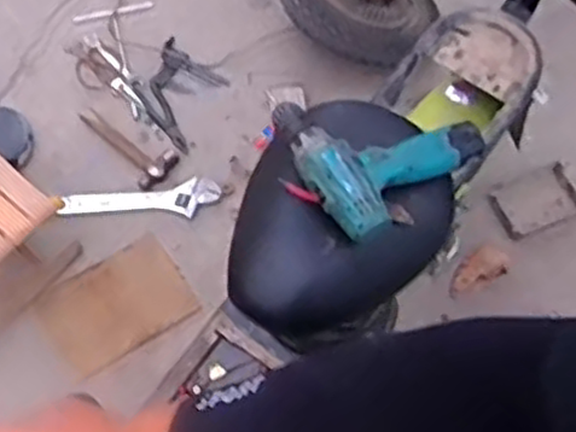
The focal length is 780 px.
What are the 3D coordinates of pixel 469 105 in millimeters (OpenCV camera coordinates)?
(272, -166, 1266)

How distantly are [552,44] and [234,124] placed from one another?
0.739 metres

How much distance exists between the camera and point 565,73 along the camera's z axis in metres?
1.875

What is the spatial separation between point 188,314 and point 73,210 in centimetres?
33.1

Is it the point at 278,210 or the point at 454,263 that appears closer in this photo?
the point at 278,210

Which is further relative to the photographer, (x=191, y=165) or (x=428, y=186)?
(x=191, y=165)

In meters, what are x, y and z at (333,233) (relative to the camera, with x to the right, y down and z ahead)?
(0.049, 0.021, 0.891)

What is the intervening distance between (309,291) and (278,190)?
4.76 inches

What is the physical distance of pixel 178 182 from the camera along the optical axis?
5.378ft

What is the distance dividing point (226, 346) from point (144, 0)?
0.891 m

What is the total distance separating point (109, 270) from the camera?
1.553 m

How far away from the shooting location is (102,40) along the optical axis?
5.682 feet

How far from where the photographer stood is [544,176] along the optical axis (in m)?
1.661

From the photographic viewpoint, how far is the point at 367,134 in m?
0.959

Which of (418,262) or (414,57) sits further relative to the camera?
(414,57)

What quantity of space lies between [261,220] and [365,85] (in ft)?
2.750

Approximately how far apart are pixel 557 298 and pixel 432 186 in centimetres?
81.9

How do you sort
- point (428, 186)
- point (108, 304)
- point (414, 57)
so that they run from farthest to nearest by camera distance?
point (108, 304)
point (414, 57)
point (428, 186)

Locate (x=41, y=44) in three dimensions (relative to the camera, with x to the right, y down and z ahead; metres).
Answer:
(-0.549, -0.383, 1.727)

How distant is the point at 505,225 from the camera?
64.64 inches

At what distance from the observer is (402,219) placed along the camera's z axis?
2.901 feet

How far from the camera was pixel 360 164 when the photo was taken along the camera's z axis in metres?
0.862

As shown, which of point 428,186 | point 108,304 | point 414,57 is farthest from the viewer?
point 108,304
